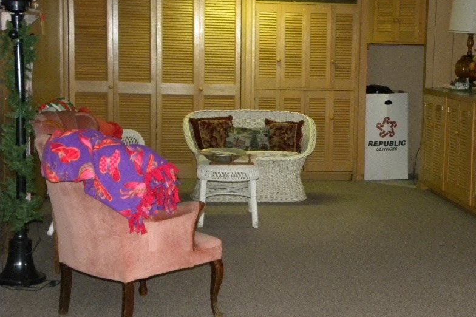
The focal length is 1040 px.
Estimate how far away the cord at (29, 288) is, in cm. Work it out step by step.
Opposite edges: (0, 286), (58, 280)
Actual span ≈ 33.3 cm
Span in the image = sqrt((58 - 0)^2 + (286 - 280)^2) = 58 px
Distance from the camera = focal length * actual span / span in the image = 1040 * 33.3 / 58 = 597.1 cm
